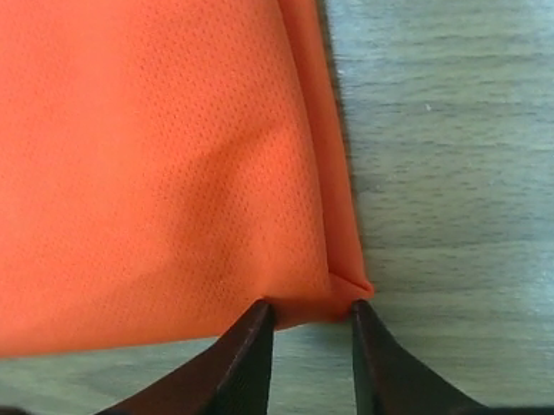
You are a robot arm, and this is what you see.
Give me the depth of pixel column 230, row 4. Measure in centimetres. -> It's roughly 13.2 cm from the lens.
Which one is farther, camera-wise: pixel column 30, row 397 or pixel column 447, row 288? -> Pixel column 30, row 397 lies farther out.
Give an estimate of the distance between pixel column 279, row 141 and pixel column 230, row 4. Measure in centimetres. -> It's about 3.3 cm.
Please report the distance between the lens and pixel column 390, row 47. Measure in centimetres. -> It's roughly 13.5 cm from the lens.
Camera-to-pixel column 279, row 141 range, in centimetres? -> Looks like 13.7 cm.
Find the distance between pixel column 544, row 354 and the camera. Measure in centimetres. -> Approximately 14.1 cm.
